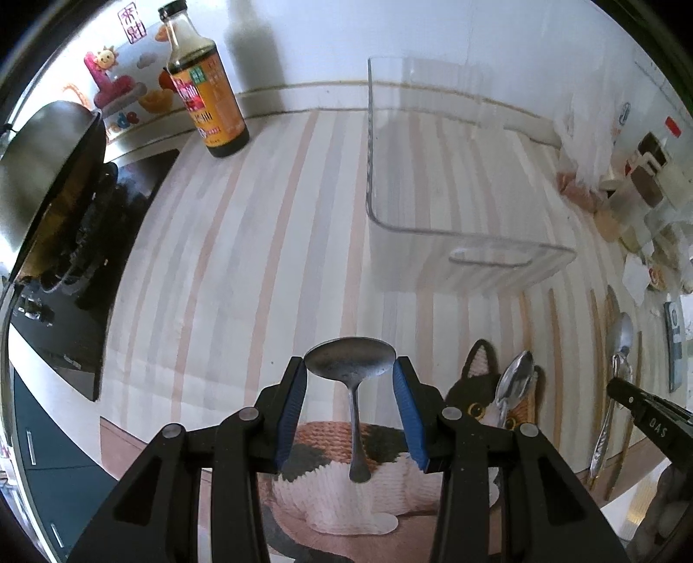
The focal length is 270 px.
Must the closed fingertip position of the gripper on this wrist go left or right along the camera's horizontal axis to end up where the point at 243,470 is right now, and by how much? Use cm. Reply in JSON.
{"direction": "left", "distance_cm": 2.7}

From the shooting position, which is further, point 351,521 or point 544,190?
point 544,190

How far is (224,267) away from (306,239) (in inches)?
3.73

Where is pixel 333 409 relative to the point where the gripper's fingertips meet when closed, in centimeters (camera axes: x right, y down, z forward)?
(-1.6, 6.2, 8.5)

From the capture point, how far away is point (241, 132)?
28.4cm

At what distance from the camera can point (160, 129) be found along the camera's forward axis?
1.028ft

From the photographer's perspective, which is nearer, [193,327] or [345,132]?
[193,327]

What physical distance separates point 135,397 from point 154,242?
0.20 metres

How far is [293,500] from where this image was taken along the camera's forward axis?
187 mm

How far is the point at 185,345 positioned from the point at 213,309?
51 millimetres

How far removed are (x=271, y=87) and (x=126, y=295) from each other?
358 mm

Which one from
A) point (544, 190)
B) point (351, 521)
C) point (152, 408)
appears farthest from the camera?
point (544, 190)

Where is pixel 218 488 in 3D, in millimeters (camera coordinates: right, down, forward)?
(-32, 45, 45)

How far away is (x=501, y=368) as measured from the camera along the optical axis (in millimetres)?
220

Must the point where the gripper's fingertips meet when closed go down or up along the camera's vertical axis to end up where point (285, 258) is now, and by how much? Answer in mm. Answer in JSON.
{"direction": "up", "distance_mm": 75}

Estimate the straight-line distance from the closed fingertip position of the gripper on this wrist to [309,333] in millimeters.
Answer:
113

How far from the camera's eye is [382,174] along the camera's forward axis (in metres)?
0.28

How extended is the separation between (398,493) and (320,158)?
38.0cm

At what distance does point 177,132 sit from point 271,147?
0.740ft

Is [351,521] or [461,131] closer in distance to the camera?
[351,521]

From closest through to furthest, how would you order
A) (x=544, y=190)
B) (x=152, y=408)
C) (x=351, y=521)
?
(x=351, y=521) < (x=152, y=408) < (x=544, y=190)

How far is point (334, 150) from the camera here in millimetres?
301

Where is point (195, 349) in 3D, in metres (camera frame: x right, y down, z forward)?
(-0.161, 0.052, 0.233)

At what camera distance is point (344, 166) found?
0.958ft

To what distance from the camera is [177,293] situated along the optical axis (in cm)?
25.2

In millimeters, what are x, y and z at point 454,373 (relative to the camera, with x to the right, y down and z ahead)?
(93, 68, 222)

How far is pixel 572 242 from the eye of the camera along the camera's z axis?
0.25 metres
